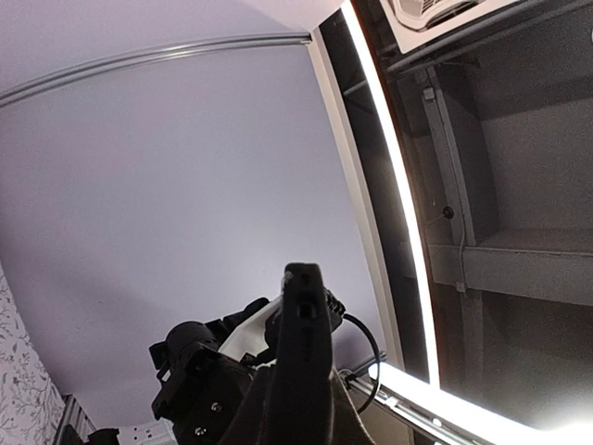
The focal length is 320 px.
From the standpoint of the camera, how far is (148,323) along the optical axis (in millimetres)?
671

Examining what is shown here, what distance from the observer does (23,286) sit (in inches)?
20.75

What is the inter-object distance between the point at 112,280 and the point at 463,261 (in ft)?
7.85

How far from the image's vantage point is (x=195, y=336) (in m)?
0.27

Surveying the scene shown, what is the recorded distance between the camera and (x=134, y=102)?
25.95 inches

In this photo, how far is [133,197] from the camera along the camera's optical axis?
661 mm

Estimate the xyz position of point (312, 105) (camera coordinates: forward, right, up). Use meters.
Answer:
(0.871, 0.054, 0.326)

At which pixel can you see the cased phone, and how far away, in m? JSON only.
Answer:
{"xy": [306, 342], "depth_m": 0.078}

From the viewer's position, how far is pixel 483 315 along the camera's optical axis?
2234 mm

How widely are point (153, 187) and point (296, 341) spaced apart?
0.69 metres

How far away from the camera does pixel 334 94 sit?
2613mm

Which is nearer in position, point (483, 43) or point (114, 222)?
point (114, 222)

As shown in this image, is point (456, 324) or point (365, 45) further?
point (456, 324)

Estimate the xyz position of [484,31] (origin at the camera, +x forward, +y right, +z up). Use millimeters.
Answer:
(1384, 1102, 1079)

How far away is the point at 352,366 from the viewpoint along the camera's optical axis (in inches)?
36.19

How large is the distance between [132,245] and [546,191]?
261.4 cm

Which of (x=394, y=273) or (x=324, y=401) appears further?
(x=394, y=273)

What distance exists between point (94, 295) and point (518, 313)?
116.27 inches
